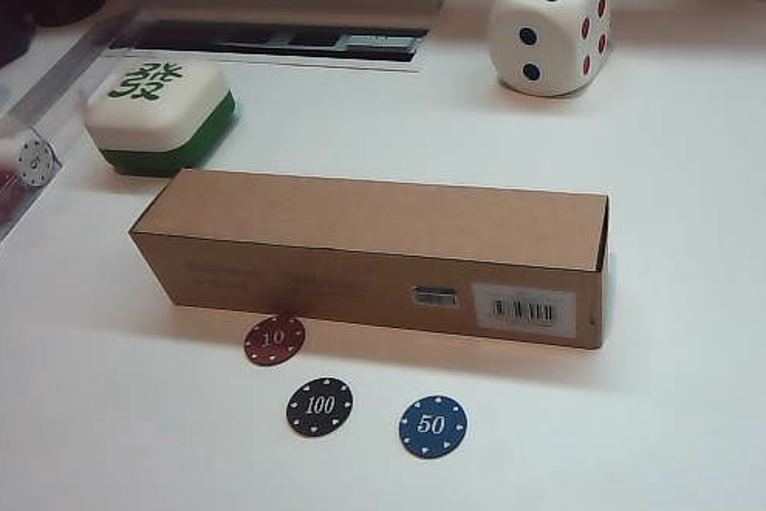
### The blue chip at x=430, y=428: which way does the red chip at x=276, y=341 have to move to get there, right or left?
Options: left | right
right

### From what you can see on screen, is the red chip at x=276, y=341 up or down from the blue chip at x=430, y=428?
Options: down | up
up

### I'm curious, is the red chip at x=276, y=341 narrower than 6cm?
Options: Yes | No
Yes

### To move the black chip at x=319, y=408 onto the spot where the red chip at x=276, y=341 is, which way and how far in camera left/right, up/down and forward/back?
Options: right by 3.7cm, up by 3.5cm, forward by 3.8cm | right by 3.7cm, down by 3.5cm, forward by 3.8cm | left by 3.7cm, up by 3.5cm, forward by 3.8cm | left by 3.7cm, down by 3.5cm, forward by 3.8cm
left by 3.7cm, up by 3.5cm, forward by 3.8cm

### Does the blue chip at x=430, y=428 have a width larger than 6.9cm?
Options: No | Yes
No

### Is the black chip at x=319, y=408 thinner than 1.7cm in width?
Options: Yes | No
No

